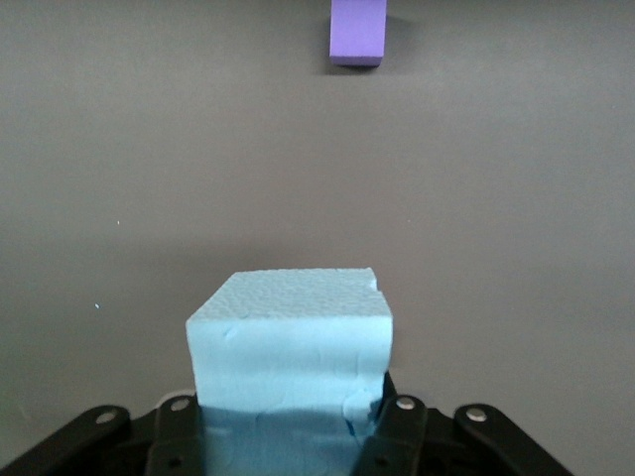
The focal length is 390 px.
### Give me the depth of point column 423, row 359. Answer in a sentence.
The z-distance from the camera to point column 423, row 359 is 0.593 m.

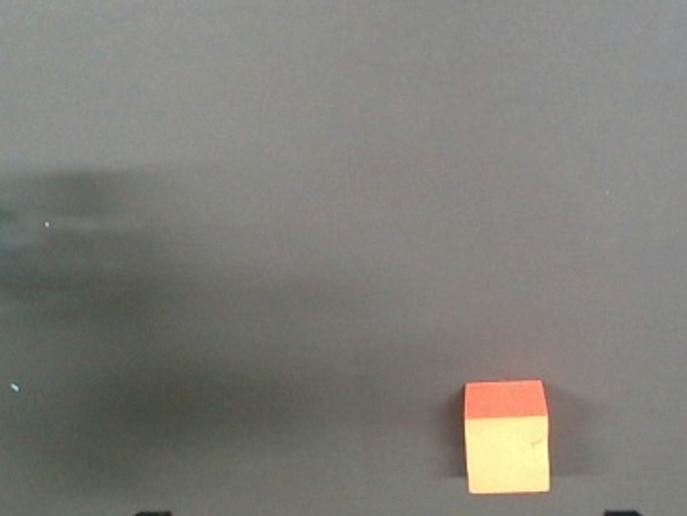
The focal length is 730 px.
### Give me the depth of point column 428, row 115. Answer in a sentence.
The z-distance from the camera to point column 428, row 115 is 0.527 m.

